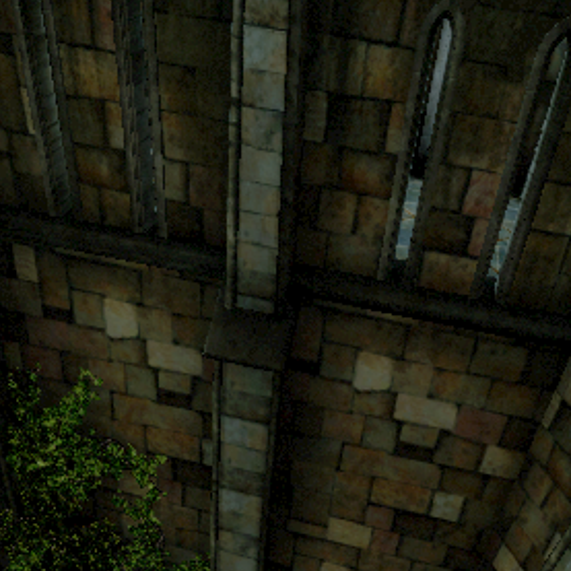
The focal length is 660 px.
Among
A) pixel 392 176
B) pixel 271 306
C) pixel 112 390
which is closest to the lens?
pixel 392 176

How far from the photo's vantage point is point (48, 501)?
911cm

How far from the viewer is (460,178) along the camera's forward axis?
251 inches

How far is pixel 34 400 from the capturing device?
8.76m

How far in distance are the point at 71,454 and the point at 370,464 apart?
4090 mm

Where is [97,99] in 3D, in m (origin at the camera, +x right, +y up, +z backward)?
(-1.78, 1.68, -7.01)

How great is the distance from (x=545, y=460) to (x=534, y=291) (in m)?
1.96

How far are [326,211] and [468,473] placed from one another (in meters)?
3.57

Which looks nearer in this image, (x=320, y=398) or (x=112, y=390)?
(x=320, y=398)

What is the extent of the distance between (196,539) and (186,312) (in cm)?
368

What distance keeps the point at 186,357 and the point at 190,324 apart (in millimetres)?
462

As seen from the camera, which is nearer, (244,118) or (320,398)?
(244,118)

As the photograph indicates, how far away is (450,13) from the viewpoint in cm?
580

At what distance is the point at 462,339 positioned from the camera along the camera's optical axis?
704 cm

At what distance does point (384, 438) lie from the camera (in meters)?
7.76

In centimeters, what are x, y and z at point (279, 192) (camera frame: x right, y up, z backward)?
(-4, 79, -644)

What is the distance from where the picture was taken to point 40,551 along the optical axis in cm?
881

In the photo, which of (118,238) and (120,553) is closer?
(118,238)

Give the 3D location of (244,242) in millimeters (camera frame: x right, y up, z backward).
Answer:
(-388, 357, -6778)

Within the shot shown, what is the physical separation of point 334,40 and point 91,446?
583cm

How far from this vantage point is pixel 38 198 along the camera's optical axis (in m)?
7.72

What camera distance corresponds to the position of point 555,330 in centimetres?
656

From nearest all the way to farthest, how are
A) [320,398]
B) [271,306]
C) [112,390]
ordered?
[271,306] < [320,398] < [112,390]
